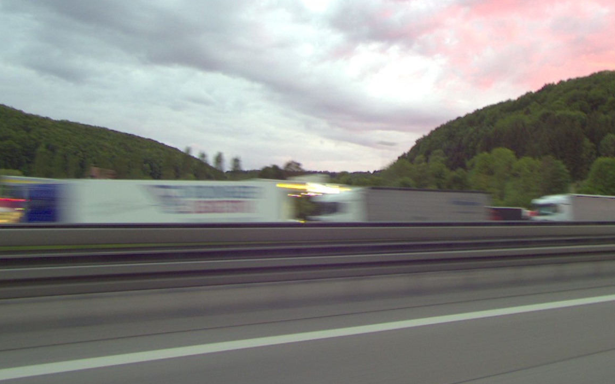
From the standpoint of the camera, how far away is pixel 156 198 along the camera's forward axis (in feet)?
106

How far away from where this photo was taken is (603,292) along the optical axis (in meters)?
9.68

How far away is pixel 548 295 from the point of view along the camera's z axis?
365 inches

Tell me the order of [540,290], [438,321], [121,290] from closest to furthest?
[121,290], [438,321], [540,290]

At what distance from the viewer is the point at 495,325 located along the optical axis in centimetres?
683

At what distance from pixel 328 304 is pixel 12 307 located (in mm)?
4158

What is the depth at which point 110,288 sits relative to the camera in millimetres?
6176

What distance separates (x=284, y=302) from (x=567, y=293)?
535 centimetres

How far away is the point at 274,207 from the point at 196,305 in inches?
1105

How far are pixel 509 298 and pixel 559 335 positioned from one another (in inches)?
107

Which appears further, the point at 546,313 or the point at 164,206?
the point at 164,206

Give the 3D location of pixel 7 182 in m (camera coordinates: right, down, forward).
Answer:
(-35.33, -1.10, 63.12)

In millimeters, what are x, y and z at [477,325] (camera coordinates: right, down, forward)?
(2241, 1695, 6832)

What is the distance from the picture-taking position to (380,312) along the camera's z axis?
24.9 feet

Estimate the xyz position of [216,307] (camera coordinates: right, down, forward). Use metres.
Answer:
(-1.36, 1.66, 7.87)

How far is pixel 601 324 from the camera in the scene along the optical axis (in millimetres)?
7005

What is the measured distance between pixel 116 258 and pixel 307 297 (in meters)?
3.17

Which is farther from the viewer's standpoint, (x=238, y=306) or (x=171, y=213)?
(x=171, y=213)

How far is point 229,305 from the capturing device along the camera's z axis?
7.95m

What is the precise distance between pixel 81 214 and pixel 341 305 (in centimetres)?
2597

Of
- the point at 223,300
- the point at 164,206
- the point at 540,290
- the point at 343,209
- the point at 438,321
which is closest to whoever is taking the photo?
the point at 438,321

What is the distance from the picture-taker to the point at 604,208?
2117 inches

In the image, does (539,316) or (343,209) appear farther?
(343,209)
